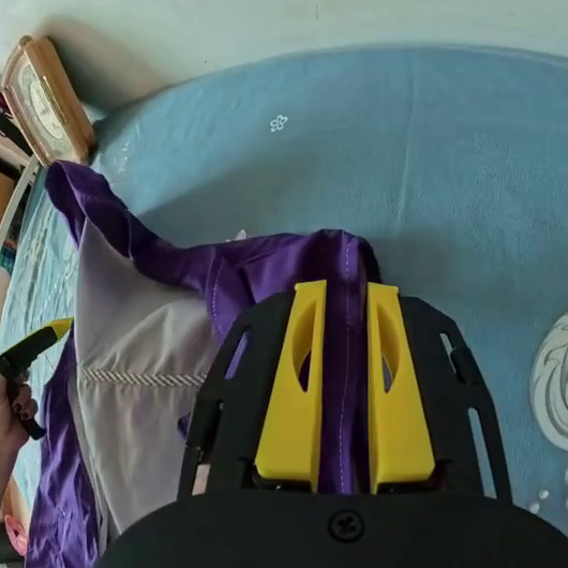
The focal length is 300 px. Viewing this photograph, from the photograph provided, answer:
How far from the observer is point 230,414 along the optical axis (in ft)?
0.236

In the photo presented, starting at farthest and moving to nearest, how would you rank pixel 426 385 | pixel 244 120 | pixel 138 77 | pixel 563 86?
pixel 138 77 > pixel 244 120 > pixel 563 86 > pixel 426 385

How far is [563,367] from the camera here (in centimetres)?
11.5

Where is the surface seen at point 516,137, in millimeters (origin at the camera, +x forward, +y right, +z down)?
(159, 162, -110)

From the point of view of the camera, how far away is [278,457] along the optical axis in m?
0.061

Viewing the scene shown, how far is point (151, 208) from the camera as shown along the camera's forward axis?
340 millimetres

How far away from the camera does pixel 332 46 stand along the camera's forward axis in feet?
0.908

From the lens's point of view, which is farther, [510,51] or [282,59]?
[282,59]

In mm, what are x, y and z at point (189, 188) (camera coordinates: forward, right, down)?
(311, -104, -101)

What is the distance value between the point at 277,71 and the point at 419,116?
0.196 meters

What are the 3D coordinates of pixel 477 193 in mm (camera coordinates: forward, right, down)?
(165, 125, -62)

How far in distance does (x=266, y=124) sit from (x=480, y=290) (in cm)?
24.9

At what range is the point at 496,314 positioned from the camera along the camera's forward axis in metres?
0.143

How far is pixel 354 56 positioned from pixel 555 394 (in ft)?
1.125

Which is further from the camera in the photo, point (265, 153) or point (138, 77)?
point (138, 77)

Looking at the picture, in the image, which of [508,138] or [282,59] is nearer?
[508,138]

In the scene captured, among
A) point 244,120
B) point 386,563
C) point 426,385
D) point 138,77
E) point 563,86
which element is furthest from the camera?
point 138,77

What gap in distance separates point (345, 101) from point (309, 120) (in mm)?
38

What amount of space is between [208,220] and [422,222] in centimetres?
19.0

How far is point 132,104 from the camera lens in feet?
1.703

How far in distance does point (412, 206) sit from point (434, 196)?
0.017m

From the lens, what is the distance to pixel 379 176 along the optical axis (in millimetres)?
203

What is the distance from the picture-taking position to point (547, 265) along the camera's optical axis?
13.3 cm
